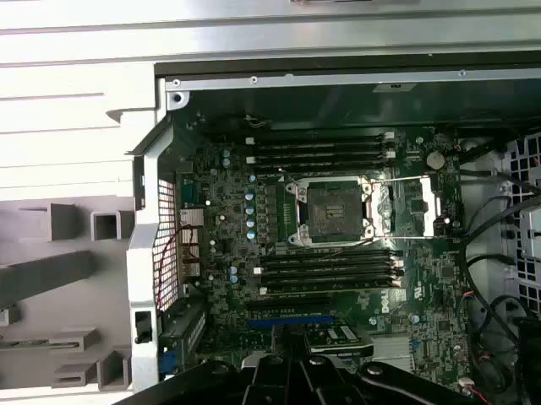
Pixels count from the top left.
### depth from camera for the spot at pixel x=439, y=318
36.4cm

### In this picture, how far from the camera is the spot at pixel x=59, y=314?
36.8cm

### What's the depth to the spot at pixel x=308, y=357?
11.2cm

